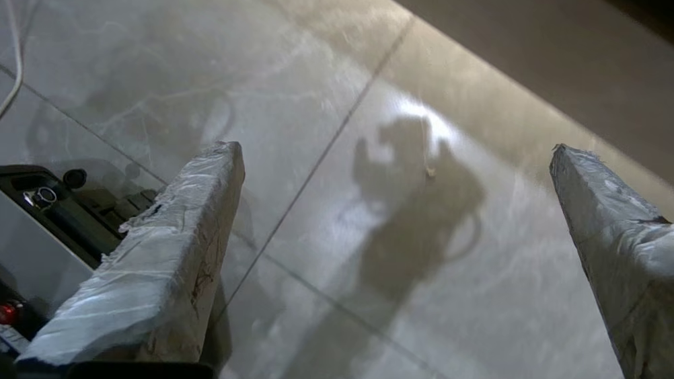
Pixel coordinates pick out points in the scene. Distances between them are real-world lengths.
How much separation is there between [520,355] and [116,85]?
2.522ft

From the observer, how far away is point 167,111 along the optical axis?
704 mm

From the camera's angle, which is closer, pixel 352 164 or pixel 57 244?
pixel 57 244

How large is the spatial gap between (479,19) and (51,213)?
1.664ft

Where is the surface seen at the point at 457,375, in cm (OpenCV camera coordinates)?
(19.3, 29.7, 67.9)

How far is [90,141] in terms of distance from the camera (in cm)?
74.2

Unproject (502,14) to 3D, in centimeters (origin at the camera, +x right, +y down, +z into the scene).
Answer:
(14.6, -15.4, 36.9)

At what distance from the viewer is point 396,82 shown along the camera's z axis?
62.4cm

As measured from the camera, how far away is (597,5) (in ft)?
1.144

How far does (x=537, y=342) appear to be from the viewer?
0.644 metres

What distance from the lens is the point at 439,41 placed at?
605 mm

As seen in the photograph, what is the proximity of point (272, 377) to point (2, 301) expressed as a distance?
0.410 metres

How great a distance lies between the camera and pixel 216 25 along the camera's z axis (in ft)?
2.181

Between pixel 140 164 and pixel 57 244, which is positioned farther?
pixel 140 164

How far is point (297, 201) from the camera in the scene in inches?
27.02

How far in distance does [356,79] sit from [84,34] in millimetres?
447

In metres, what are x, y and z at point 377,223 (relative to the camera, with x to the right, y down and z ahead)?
(0.063, 0.052, 0.666)

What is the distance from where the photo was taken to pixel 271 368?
29.60 inches

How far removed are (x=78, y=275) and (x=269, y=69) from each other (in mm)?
371

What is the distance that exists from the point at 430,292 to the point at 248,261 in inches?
11.71
